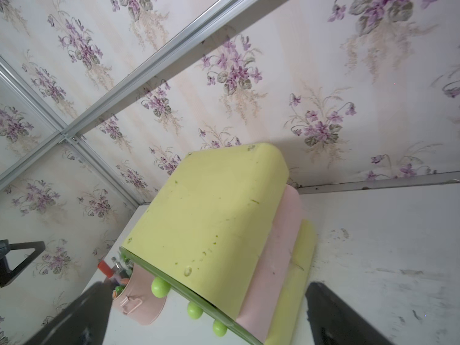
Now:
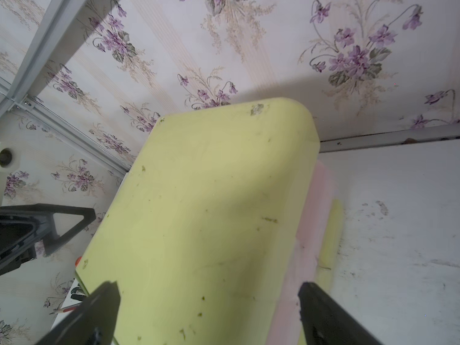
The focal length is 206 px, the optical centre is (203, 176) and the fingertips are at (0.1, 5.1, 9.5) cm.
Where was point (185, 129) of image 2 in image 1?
[205, 160]
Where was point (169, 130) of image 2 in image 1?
[194, 160]
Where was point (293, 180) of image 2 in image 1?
[269, 186]
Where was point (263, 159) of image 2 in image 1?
[253, 172]
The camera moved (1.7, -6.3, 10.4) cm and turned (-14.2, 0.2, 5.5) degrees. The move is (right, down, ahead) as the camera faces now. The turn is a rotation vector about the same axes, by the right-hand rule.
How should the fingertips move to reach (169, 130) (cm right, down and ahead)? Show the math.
Same point in image 1: (194, 160)
Lens distortion: small, but non-square pixels can throw off triangulation
Depth by eye ≈ 24.1 cm
Right of the camera ≈ -4.0 cm
Down from the camera ≈ -5.0 cm
Offset = (right, down, depth) − fingertips = (-4.0, -5.0, 24.1) − (0.1, 5.1, 9.5) = (-4.1, -10.1, 14.6) cm
Would the fingertips close on that exact spot? no
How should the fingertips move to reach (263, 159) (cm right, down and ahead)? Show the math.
Same point in image 1: (253, 172)
Lens distortion: small
With the camera's turn undone = (253, 172) rotated by (14.2, -0.2, -5.5) degrees = (251, 115)
Disparity in y = 115 − 159 = -44 px
Pixels from centre = 115 − 176 = -61 px
Depth = (focal length × move down − pixels from centre × move ahead) ÷ disparity = (206 × (-6.3) − (-61) × 10.4) ÷ (-44) = (-1297.8 − (-634.4)) ÷ (-44) = -663.4 ÷ (-44) = 15.1 cm
Right of the camera = (x − centre x) × depth ÷ focal length = (263 − 203) × 15.1 ÷ 206 = 4.4 cm
Down from the camera = (y − centre y) × depth ÷ focal length = (159 − 176) × 15.1 ÷ 206 = -1.2 cm
Offset = (right, down, depth) − fingertips = (4.4, -1.2, 15.1) − (0.1, 5.1, 9.5) = (4.3, -6.3, 5.6) cm
Would the fingertips close on that exact spot? no
